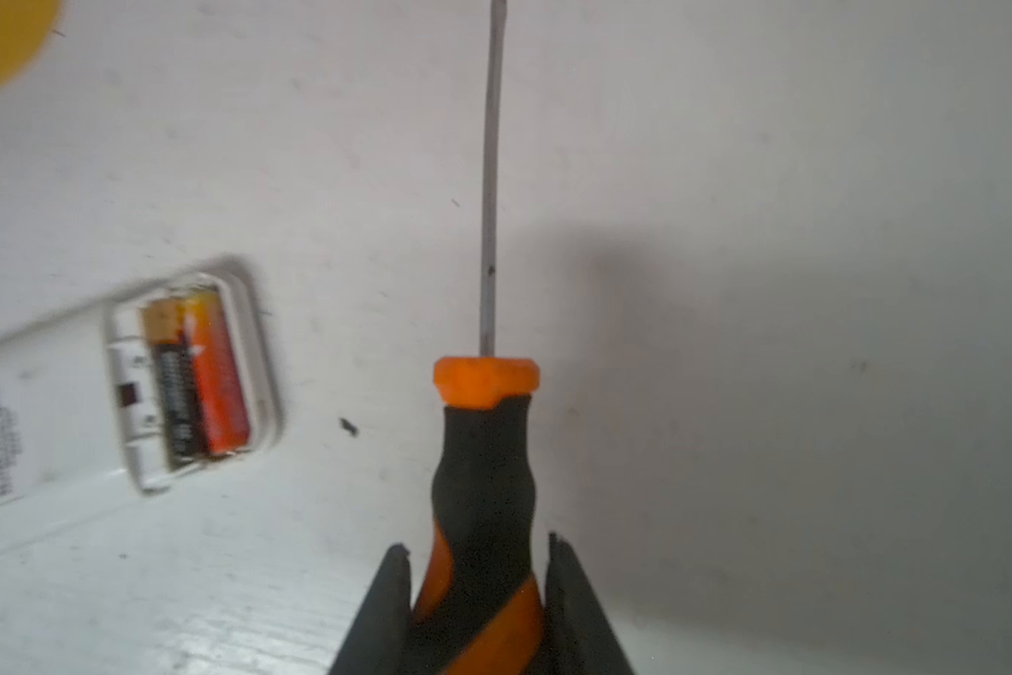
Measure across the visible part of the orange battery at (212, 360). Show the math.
Actual span ≈ 4.3 cm
Opposite edges: (198, 290), (231, 450)
Span in the image = √((231 − 198)² + (450 − 290)²) = 163 px
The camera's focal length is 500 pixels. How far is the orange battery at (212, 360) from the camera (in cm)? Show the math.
Distance = focal length × actual span / span in the image = 500 × 4.3 / 163 = 13.2 cm
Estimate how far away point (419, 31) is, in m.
0.163
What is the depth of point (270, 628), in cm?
13.8
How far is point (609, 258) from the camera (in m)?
0.143
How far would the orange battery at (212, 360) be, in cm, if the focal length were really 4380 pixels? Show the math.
Distance = focal length × actual span / span in the image = 4380 × 4.3 / 163 = 115.5 cm
